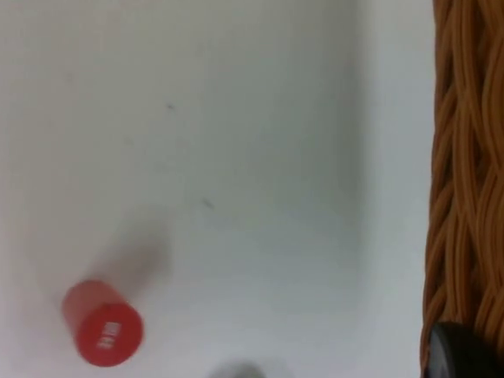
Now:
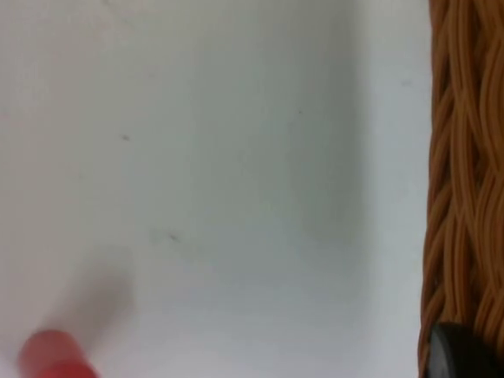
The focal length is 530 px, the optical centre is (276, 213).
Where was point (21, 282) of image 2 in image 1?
[68, 233]
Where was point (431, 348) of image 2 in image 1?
on the gripper
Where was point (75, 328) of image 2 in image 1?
[115, 280]
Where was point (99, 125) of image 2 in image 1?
[147, 91]
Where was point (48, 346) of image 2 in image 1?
[93, 292]
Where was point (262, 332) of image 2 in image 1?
[285, 299]
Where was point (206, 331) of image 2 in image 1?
[233, 293]
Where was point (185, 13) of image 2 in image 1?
out of view
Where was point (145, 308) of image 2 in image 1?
[179, 267]
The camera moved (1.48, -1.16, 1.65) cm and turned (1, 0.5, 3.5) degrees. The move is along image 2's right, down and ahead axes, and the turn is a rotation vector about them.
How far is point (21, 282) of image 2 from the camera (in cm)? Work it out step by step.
Match in image 1: (68, 233)
Lens distortion: small
Corrected for the turn = (68, 233) rotated by (-1, -0.5, -3.5) degrees = (64, 255)
Parallax in x = 64 - 21 = 43 px
Pixels from centre = 64 - 276 = -212 px
Depth = (focal length * move right - pixels from centre * move ahead) / parallax = (530 * 1.48 - (-212) * 1.65) / 43 = (784.4 - (-349.8)) / 43 = 1134.2 / 43 = 26.4 cm
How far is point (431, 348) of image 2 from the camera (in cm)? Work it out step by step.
Match in image 1: it moves with the camera, so can't triangulate
Depth by eye ≈ 12.7 cm
